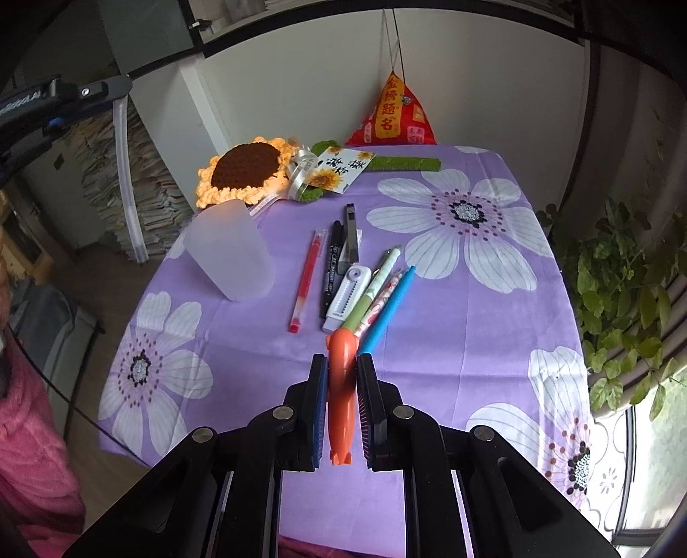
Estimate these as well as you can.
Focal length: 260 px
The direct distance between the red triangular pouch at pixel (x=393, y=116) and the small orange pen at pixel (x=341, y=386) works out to 54.2cm.
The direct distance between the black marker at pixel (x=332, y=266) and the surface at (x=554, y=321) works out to 24.9cm.
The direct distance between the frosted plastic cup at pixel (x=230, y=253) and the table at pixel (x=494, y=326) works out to 26.0cm.
